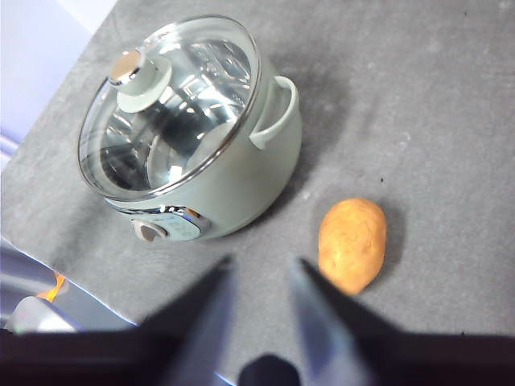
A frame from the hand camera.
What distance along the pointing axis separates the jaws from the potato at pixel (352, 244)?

about 0.16 m

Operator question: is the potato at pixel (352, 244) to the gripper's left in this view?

nope

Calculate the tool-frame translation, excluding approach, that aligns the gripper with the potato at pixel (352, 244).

0.08 m to the right and 0.09 m down

